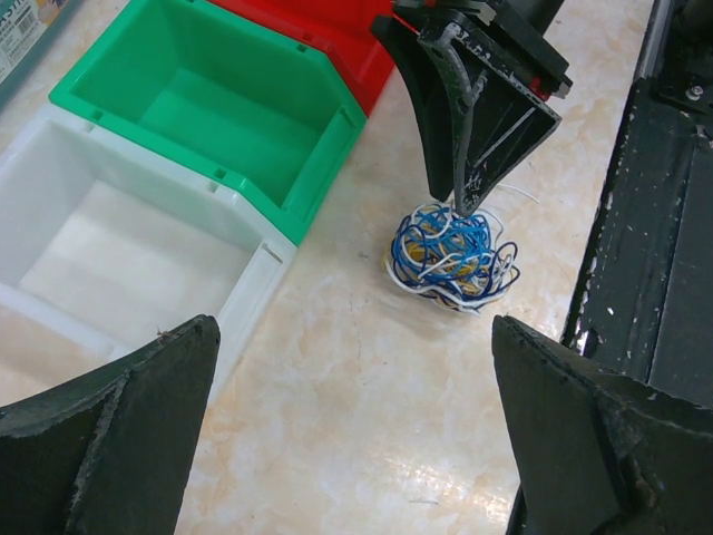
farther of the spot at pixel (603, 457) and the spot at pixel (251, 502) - the spot at pixel (251, 502)
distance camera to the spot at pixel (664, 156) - 43.0 centimetres
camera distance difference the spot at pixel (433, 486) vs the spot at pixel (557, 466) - 22.8 centimetres
